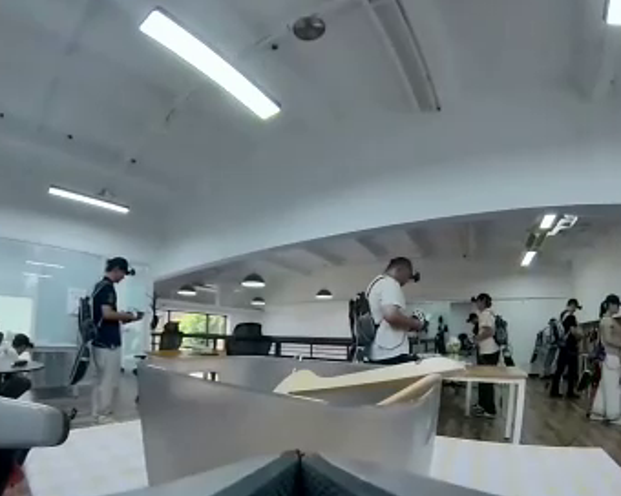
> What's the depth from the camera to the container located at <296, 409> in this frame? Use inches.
6.5
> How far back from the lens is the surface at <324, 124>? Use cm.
374.7
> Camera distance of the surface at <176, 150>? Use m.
4.218
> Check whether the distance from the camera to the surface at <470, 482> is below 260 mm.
nope
